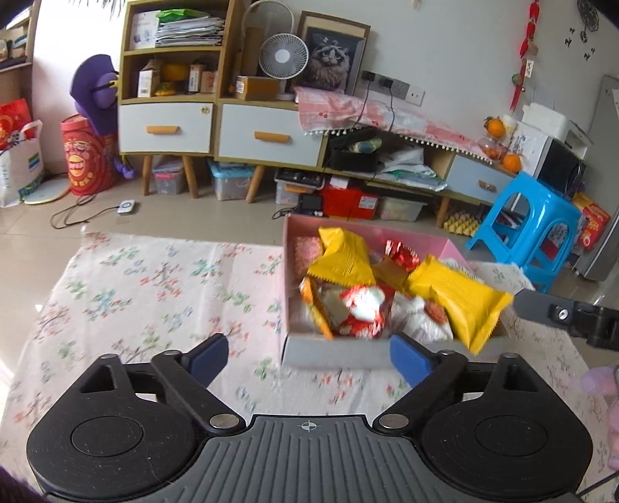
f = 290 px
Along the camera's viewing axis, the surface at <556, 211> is 770 mm out.
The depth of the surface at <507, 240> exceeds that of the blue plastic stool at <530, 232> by 411 mm.
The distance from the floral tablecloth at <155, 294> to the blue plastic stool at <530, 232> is 1158 mm.
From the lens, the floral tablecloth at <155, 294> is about 278 mm away.
